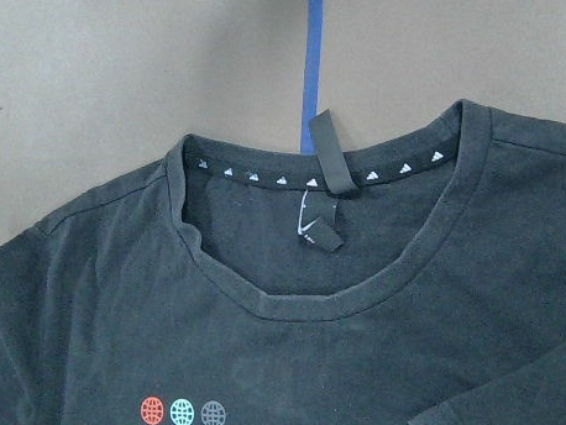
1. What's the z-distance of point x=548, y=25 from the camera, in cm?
Maybe 31.8 cm.
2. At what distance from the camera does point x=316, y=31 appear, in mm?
374 mm or so.
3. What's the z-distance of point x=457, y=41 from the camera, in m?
0.337 m, roughly.
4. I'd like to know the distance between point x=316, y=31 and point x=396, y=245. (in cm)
15.0 cm or so.
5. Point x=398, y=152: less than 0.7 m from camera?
Yes
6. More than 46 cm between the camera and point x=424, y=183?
No
